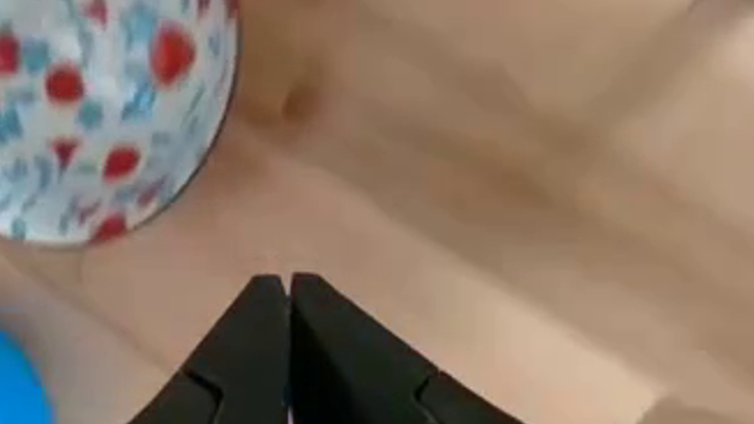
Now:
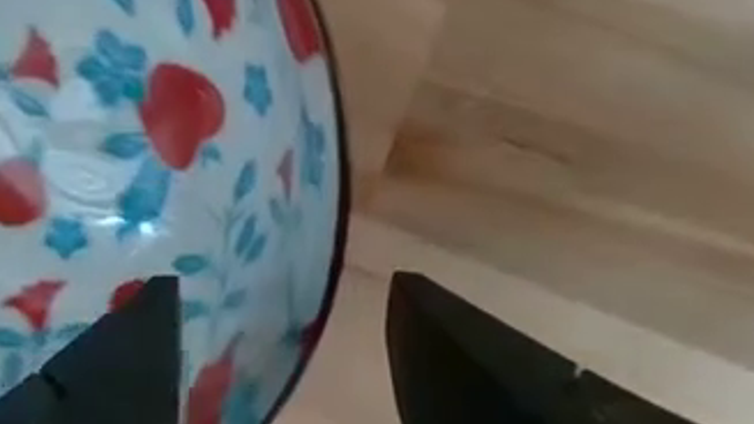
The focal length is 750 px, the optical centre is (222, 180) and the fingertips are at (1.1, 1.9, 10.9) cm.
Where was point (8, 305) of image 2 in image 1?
[48, 145]
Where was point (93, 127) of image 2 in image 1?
[119, 52]
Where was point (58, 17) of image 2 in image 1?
out of view
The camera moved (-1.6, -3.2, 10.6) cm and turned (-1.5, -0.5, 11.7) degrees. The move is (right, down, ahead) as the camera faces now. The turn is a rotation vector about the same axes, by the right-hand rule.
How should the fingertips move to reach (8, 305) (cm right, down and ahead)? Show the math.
In image 1: (48, 145)
Lens distortion: small
With the camera's turn undone = (48, 145) rotated by (1.5, 0.5, -11.7) degrees = (49, 161)
Parallax in y = 161 - 305 = -144 px
Pixels from centre = 161 - 180 = -19 px
Depth = (focal length × move down - pixels from centre × move ahead) / parallax = (750 × (-3.2) - (-19) × 10.6) / (-144) = (-2400 - (-201.4)) / (-144) = -2198.6 / (-144) = 15.3 cm
Right of the camera = (x - centre x) × depth / focal length = (8 - 222) × 15.3 / 750 = -4.4 cm
Down from the camera = (y - centre y) × depth / focal length = (305 - 180) × 15.3 / 750 = 2.5 cm
Offset = (right, down, depth) - fingertips = (-4.4, 2.5, 15.3) - (1.1, 1.9, 10.9) = (-5.5, 0.6, 4.4) cm
Would the fingertips close on that exact spot? no
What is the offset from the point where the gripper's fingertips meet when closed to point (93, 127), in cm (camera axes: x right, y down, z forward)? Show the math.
In image 1: (119, 52)
Lens distortion: small
With the camera's turn undone = (119, 52) rotated by (1.5, 0.5, -11.7) degrees = (99, 55)
Parallax in y = 55 - 127 = -72 px
Pixels from centre = 55 - 180 = -125 px
Depth = (focal length × move down - pixels from centre × move ahead) / parallax = (750 × (-3.2) - (-125) × 10.6) / (-72) = (-2400 - (-1325)) / (-72) = -1075 / (-72) = 14.9 cm
Right of the camera = (x - centre x) × depth / focal length = (93 - 222) × 14.9 / 750 = -2.6 cm
Down from the camera = (y - centre y) × depth / focal length = (127 - 180) × 14.9 / 750 = -1.1 cm
Offset = (right, down, depth) - fingertips = (-2.6, -1.1, 14.9) - (1.1, 1.9, 10.9) = (-3.7, -3.0, 4.0) cm
Would the fingertips close on that exact spot? no
